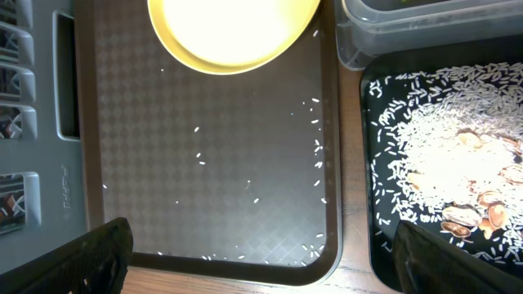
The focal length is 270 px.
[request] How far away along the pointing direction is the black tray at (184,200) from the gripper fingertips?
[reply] 17.3 centimetres.
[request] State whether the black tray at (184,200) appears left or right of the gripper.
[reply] Left.
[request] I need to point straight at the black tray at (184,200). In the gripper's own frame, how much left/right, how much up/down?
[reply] Left 8.5 centimetres, down 10.8 centimetres.
